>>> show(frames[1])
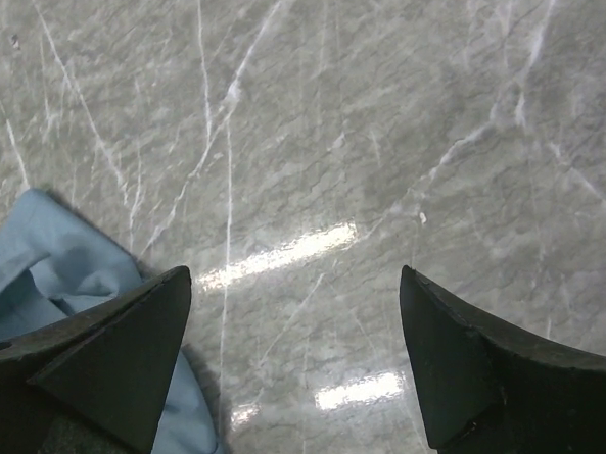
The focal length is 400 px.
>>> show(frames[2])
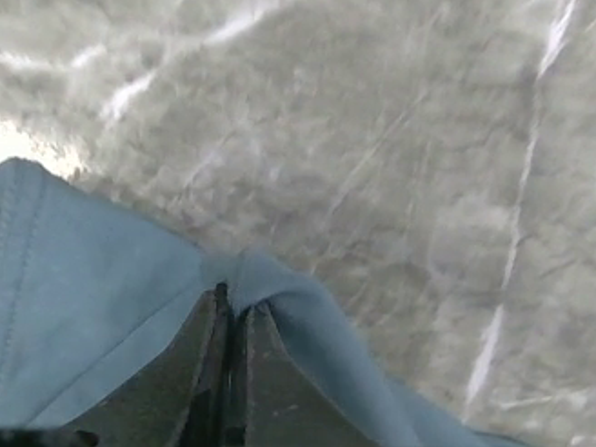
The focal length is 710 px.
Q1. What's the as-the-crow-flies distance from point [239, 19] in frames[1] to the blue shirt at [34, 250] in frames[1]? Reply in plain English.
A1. 11.9 in

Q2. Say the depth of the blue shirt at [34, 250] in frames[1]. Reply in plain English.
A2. 15.9 in.

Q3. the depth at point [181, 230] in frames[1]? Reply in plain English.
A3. Approximately 13.9 in.

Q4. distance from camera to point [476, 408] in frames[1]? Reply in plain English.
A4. Roughly 3.1 in from the viewpoint.

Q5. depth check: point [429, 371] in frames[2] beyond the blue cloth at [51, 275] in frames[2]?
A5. Yes

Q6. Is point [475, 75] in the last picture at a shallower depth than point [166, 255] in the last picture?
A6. No

